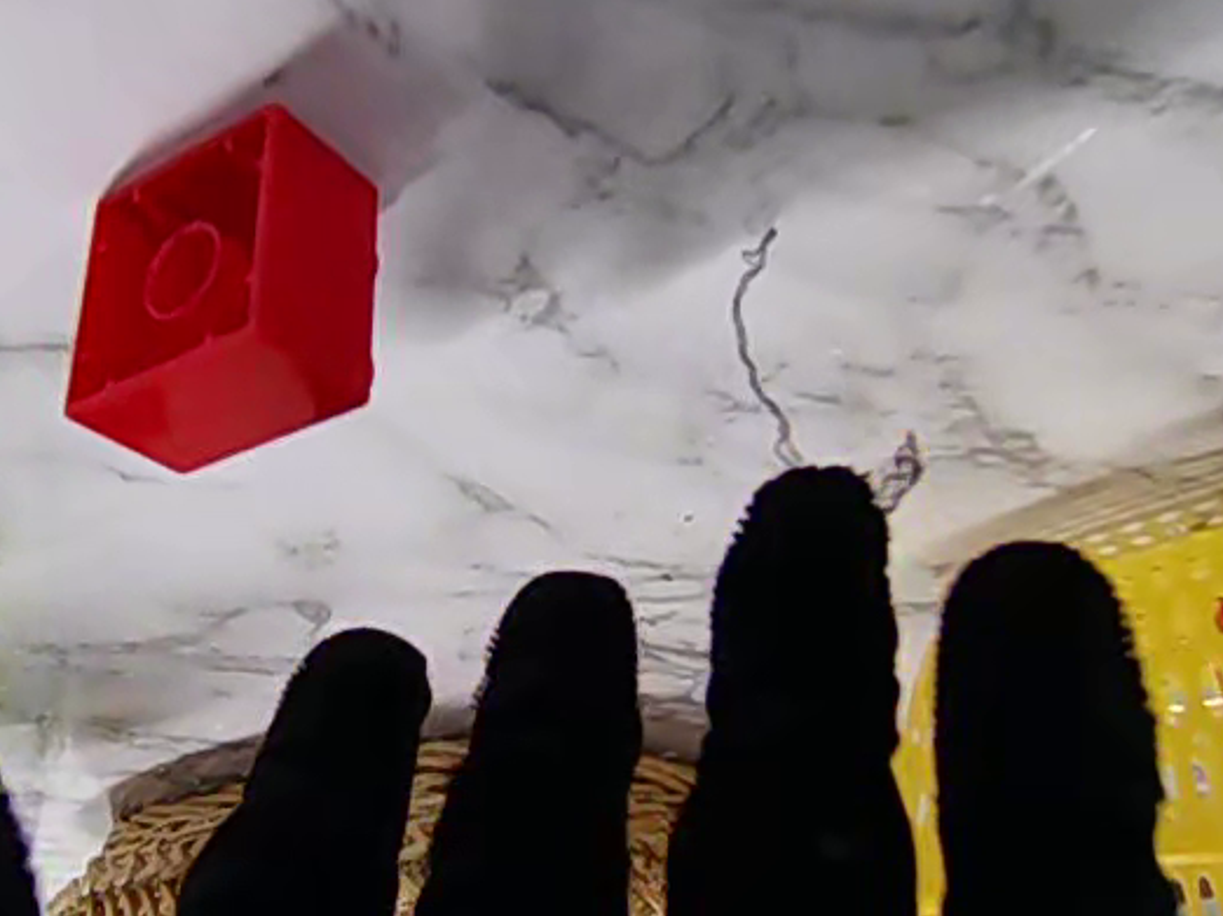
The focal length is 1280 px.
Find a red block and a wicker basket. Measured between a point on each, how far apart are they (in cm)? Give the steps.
Red block: at (226, 331), depth ≈ 14.8 cm
Wicker basket: at (120, 900), depth ≈ 42.2 cm
Difference in the image plane ≈ 17.6 cm
Depth difference = 42.2 - 14.8 = 27.4 cm
Distance = √(difference in the image plane² + depth difference²) = √(17.6² + 27.4²) = 32.6 cm
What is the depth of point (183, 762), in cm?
41.7
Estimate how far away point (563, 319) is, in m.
0.187
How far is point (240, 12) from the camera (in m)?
0.135
